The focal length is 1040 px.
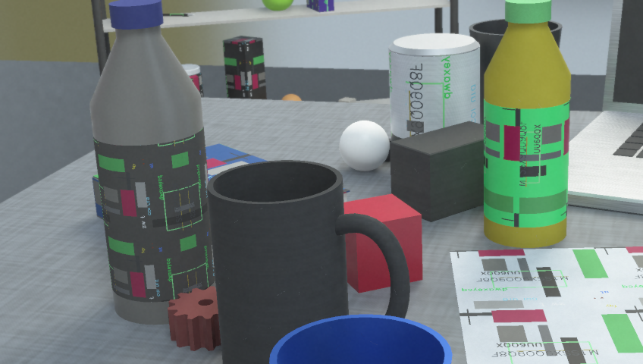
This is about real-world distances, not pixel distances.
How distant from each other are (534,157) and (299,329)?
0.979ft

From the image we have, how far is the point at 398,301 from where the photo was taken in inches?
20.57

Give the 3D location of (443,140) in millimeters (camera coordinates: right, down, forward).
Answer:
(91, -31, 780)

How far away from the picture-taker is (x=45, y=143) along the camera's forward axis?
4415 mm

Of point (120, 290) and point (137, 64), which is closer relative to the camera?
point (137, 64)

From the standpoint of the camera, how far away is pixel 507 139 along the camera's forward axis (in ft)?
2.274

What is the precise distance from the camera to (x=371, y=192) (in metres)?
0.835

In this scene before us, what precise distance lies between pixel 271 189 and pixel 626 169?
1.210 feet

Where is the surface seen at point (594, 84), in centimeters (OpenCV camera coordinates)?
(129.0, -46.0, 491.8)

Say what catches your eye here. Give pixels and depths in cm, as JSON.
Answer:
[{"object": "bottle", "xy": [526, 132], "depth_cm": 68.6}]

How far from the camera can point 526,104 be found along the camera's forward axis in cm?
68.0

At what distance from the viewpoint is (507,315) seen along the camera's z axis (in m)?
0.616

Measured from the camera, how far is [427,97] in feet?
2.714

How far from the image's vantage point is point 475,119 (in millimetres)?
849

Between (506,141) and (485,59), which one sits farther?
(485,59)

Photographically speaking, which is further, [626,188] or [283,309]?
[626,188]

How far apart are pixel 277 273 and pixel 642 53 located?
0.580 m

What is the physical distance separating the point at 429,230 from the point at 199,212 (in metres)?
0.199
